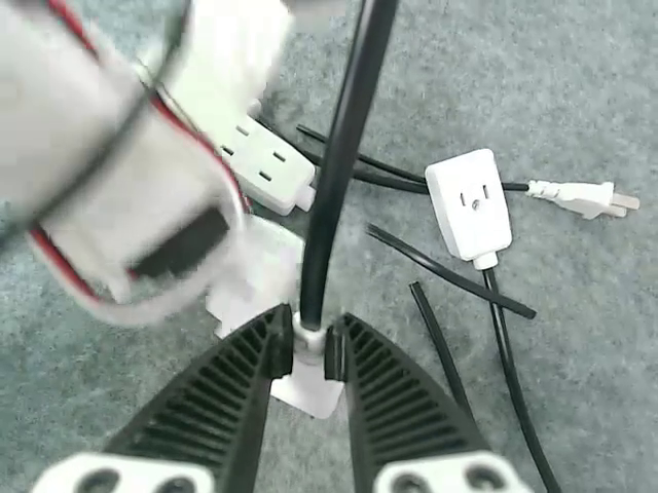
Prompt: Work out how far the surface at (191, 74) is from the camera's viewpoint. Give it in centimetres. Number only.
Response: 23.5

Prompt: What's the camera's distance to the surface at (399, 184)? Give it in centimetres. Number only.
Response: 24.3

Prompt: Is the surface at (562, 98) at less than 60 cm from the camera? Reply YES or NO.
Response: YES

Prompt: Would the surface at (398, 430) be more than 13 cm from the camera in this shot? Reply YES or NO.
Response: NO

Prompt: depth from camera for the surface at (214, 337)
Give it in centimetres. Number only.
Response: 22.2

